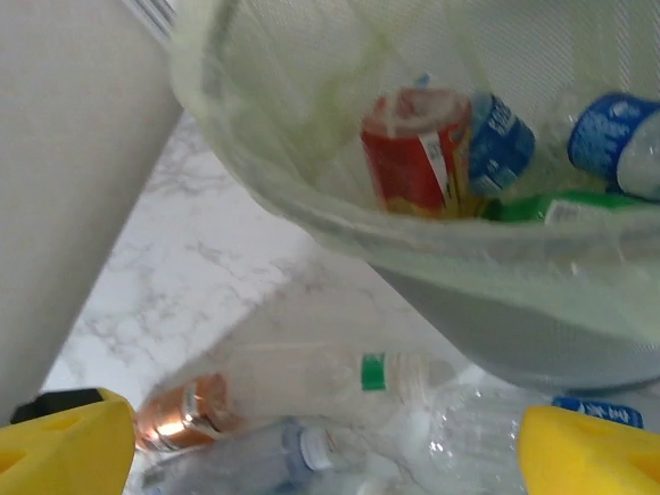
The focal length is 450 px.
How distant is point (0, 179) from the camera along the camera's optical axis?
0.562m

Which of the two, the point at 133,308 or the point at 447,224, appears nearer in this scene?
the point at 447,224

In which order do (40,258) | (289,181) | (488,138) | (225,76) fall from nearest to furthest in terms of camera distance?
(289,181) → (225,76) → (488,138) → (40,258)

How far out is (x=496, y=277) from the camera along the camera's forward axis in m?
0.098

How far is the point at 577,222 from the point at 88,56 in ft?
2.432

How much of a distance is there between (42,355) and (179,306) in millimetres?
263

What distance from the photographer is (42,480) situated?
65 millimetres

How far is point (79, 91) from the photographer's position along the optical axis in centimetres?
64.0

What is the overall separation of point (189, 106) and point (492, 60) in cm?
24.1

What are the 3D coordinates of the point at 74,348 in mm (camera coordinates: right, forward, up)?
(-334, 574, -132)

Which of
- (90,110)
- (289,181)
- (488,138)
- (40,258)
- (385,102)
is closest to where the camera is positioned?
(289,181)

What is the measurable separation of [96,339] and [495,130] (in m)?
0.525

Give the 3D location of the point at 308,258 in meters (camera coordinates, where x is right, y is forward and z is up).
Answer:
(-0.022, 0.475, -0.012)

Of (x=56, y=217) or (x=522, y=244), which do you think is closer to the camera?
(x=522, y=244)

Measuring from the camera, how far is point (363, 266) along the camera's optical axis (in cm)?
44.2

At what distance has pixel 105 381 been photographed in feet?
1.713

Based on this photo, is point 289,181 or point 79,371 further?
point 79,371

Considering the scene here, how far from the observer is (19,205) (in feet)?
1.915

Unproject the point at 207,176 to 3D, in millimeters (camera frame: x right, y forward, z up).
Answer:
(-168, 614, 97)

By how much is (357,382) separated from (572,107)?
271mm

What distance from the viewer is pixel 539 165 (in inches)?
13.21

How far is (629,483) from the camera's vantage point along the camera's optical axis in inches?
2.43

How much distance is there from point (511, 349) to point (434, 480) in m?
0.166
